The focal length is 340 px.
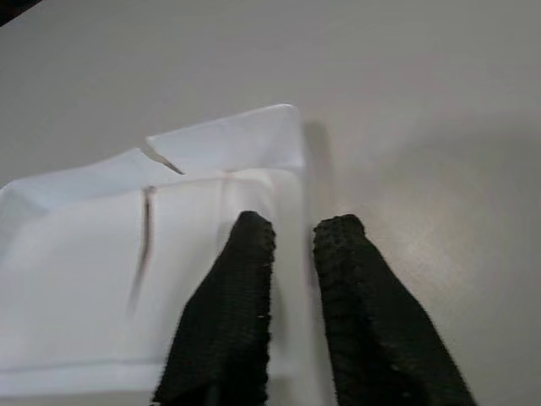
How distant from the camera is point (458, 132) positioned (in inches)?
4.93

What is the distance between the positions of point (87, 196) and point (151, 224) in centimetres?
4.7

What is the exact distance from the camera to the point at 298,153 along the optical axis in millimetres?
138

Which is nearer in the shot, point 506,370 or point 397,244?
point 506,370

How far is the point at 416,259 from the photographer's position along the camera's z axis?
0.105 metres

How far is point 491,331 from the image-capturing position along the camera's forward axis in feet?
0.292

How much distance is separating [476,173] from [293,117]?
6.6 centimetres

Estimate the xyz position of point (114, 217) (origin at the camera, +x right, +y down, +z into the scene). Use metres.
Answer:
(-0.067, 0.008, 0.148)

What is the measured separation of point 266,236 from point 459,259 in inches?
2.33

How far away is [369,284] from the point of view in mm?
67

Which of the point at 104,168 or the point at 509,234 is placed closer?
the point at 509,234

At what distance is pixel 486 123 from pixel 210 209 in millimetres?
106

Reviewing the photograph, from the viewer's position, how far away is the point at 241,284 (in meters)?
0.066

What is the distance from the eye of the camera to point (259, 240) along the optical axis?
0.272ft

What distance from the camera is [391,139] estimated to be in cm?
13.3

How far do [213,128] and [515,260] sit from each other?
10.8 centimetres

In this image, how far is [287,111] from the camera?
129mm

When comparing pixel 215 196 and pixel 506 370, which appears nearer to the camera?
pixel 506 370

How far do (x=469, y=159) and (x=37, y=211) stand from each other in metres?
0.192

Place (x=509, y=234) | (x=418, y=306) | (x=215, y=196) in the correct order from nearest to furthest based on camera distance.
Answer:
(x=418, y=306) < (x=509, y=234) < (x=215, y=196)

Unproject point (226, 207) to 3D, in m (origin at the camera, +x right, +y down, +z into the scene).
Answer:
(-0.016, 0.003, 0.129)

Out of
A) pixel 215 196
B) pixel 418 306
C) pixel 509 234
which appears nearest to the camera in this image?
pixel 418 306

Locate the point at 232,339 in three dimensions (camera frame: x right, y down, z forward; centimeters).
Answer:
(-0.6, 2.3, 5.8)
